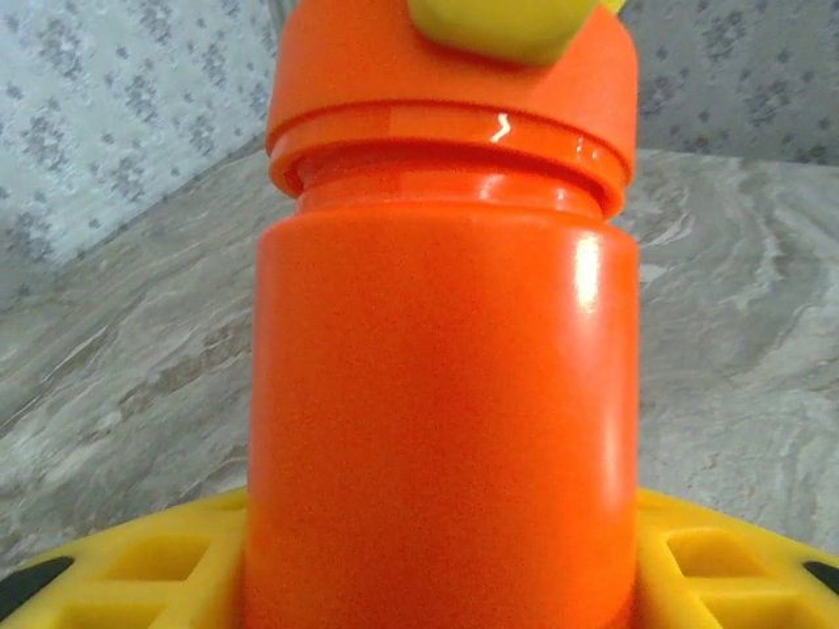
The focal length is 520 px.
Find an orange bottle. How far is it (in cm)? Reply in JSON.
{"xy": [441, 484], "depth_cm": 5.1}
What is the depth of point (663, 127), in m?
0.607
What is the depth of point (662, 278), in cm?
39.9
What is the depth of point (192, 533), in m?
0.068
